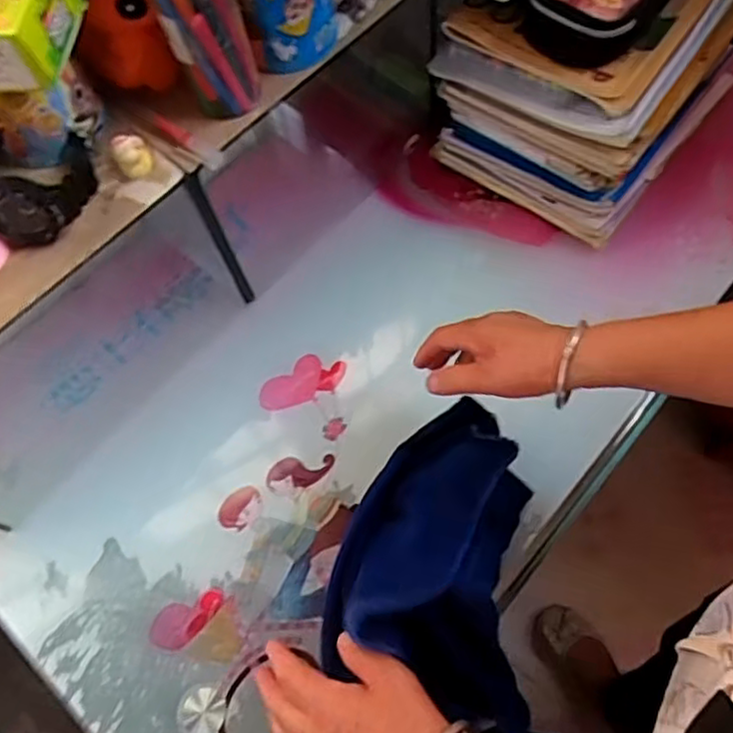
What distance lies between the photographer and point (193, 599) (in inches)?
22.96

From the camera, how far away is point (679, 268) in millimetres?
681

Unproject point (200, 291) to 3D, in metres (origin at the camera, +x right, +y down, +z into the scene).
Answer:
(-0.176, -0.082, 0.718)

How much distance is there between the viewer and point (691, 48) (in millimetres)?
593

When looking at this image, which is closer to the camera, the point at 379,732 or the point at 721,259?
the point at 379,732

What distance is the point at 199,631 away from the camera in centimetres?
57.2

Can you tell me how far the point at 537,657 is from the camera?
1.218 meters

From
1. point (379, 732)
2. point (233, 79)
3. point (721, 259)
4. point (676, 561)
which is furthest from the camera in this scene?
point (676, 561)

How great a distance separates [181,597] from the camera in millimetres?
586

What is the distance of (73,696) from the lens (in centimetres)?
56.1

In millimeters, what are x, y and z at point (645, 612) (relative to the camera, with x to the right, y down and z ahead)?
(529, 461, 1207)

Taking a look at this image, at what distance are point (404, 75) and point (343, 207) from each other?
174mm

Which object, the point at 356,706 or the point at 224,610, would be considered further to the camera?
the point at 224,610

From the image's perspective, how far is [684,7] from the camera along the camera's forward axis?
58.1 cm

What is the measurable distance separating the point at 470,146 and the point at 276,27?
0.282 meters

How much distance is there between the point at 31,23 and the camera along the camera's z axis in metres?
0.395

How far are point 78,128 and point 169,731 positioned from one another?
476 millimetres

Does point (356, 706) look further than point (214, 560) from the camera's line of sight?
No

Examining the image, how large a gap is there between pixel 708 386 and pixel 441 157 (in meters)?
0.450

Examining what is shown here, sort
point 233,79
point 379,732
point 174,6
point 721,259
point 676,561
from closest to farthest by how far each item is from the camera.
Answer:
point 379,732, point 174,6, point 233,79, point 721,259, point 676,561

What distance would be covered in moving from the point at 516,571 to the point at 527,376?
213 mm

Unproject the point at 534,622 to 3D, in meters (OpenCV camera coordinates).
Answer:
(0.326, 0.487, 1.241)

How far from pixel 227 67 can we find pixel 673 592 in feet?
3.927
